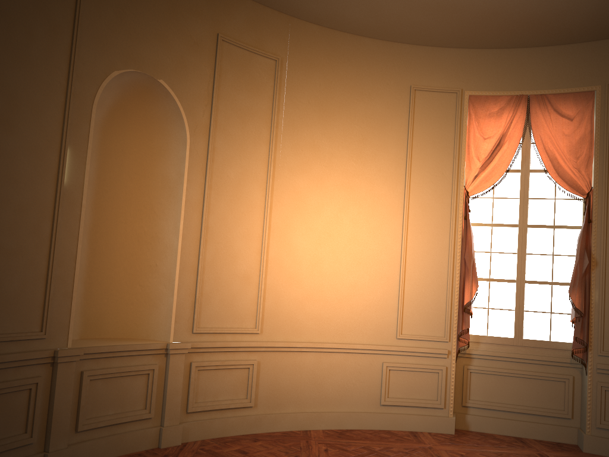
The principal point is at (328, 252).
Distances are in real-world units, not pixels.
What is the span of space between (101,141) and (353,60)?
9.18 ft

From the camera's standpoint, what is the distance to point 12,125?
338 centimetres

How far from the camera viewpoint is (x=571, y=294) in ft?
17.7

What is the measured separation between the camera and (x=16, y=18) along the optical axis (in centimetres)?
338

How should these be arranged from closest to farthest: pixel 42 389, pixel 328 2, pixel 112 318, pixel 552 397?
pixel 42 389 < pixel 112 318 < pixel 328 2 < pixel 552 397

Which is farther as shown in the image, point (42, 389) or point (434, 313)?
point (434, 313)

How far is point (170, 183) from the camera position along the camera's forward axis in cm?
480

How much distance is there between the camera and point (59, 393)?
3758mm

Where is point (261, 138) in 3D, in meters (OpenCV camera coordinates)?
(-0.68, -1.14, 5.29)

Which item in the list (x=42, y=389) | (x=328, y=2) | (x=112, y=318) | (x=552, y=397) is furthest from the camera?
(x=552, y=397)

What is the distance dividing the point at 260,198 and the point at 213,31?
1.62 metres

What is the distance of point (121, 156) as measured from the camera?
15.5 feet

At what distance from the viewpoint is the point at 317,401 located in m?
5.48

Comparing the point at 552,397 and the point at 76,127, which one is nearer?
the point at 76,127

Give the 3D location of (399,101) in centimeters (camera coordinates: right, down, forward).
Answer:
(79, -169, 589)

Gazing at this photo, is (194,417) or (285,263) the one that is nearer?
(194,417)

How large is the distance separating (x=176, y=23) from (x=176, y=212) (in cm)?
167

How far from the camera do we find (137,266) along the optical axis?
4760 millimetres

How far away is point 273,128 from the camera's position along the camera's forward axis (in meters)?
5.35

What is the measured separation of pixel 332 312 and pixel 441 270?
4.25ft

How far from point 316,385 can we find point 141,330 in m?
1.86

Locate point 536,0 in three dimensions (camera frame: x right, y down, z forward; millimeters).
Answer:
(1945, -2361, 4934)

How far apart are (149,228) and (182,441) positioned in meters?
1.93
